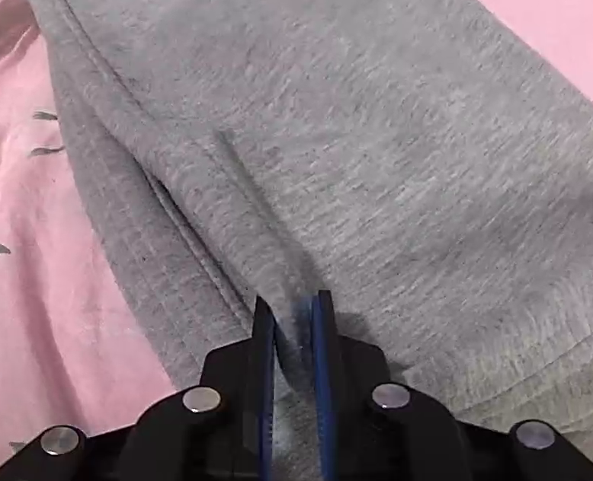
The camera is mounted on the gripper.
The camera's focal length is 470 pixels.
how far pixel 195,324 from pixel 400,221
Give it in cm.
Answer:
The distance is about 8.0 cm.
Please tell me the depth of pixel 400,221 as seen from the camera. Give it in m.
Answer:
0.166 m or so.
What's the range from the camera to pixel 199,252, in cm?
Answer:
15.6 cm from the camera.
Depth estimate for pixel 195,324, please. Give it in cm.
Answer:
I'd estimate 14.6 cm.
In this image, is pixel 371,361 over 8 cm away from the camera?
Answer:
yep
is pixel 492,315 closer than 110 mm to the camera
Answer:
nope
